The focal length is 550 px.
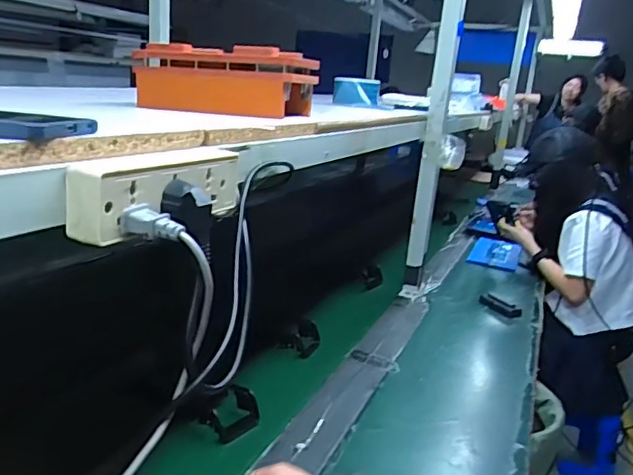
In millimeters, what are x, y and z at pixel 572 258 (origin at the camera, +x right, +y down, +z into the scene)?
(766, 64, 1648)

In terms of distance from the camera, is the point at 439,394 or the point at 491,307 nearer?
the point at 439,394

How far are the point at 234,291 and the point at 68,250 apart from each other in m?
1.012

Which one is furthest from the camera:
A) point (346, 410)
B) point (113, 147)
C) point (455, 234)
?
point (455, 234)

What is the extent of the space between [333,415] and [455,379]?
1.145 ft

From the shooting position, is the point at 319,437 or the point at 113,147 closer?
the point at 113,147

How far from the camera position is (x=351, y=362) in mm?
1059

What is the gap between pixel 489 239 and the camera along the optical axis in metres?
2.063

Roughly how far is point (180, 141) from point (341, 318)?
2.872 feet

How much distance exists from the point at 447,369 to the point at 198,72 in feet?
2.412

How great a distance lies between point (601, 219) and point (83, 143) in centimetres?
159.6

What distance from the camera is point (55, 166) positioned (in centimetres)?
35.4

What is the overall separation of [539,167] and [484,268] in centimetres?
36.7

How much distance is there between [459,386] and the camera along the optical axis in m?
1.117

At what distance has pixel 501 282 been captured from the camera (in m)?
1.764

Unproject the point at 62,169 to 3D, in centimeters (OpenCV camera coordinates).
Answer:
(-16.5, -4.4, 35.7)

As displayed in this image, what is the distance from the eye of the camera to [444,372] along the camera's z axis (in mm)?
1098

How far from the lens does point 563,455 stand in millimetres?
1796

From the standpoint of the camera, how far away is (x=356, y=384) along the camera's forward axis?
0.968 metres

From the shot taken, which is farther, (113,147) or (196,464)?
(196,464)

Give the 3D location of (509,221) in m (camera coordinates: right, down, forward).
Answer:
(0.648, -0.054, 1.850)

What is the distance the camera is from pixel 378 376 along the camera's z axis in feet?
3.316

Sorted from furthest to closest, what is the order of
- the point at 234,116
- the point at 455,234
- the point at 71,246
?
the point at 455,234 > the point at 71,246 > the point at 234,116
